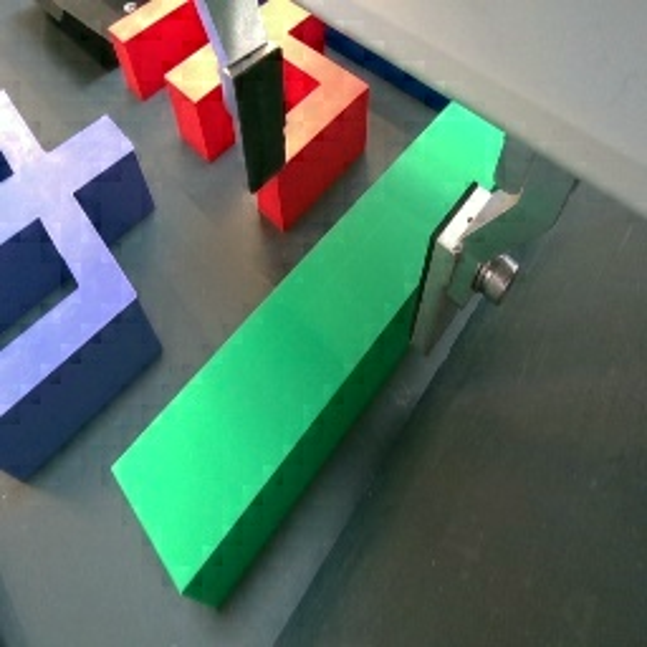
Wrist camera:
The depth at the spot at (438, 228) is 11.4 cm.
The direct distance between the spot at (339, 137) and the spot at (299, 173) works out to 2.9 cm.
Measured from the camera, the farther of the spot at (559, 152) and the spot at (339, 137) is the spot at (339, 137).
The spot at (264, 150) sits 16.9 cm from the camera.
